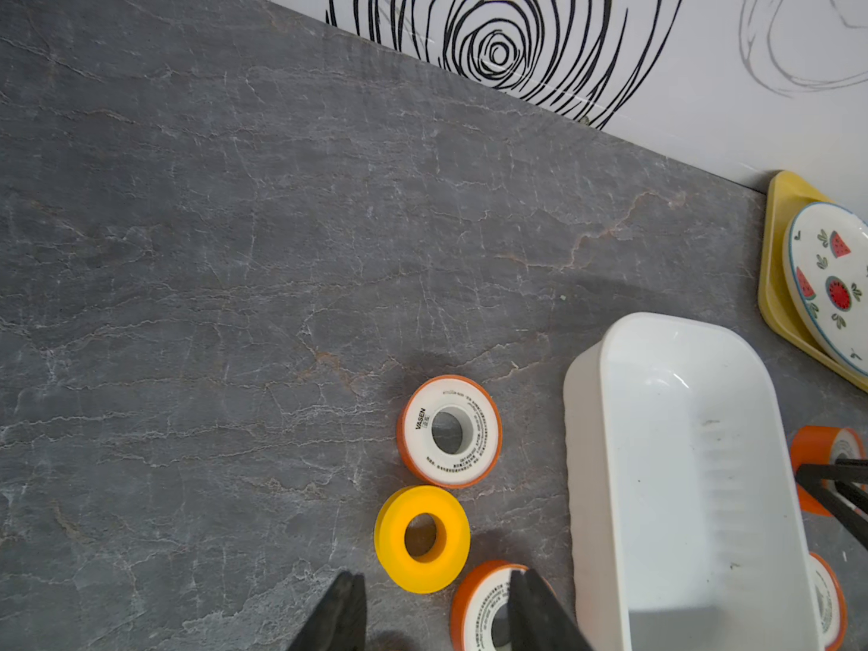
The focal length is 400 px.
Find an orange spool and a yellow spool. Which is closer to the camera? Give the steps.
Orange spool: pixel (822, 444), depth ~ 31.6 cm
Yellow spool: pixel (425, 573), depth ~ 24.1 cm
Comparison: 24.1 < 31.6
Closer to the camera: yellow spool
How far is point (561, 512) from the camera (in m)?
0.302
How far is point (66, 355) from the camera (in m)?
0.235
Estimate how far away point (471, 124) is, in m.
0.374
